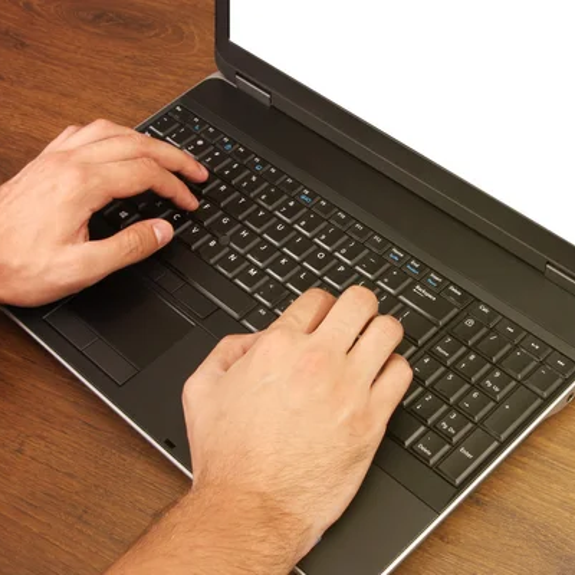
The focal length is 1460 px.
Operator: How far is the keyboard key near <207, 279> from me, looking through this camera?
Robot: Maybe 0.974 metres.
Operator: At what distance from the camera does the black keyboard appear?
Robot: The black keyboard sits about 0.974 metres away.
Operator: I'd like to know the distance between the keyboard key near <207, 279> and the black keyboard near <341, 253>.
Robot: Straight line: 0.091 metres.
